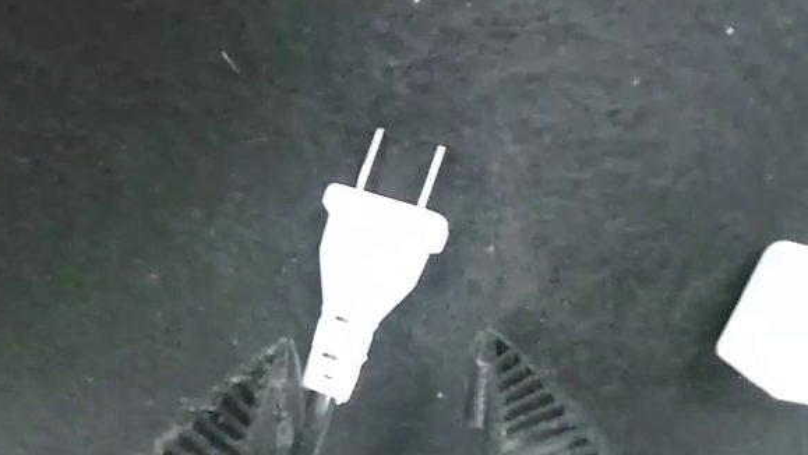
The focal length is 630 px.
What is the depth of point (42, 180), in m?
0.130
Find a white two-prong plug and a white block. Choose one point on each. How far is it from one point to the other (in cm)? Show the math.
White two-prong plug: at (373, 267), depth ~ 12.8 cm
White block: at (769, 324), depth ~ 13.8 cm
Difference across the image ~ 8.7 cm
Depth difference = 13.8 - 12.8 = 1.0 cm
Total distance = sqrt(difference across the image**2 + depth difference**2) = sqrt(8.7**2 + 1.0**2) = 8.8 cm
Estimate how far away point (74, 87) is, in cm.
12.4
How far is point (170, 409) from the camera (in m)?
0.151
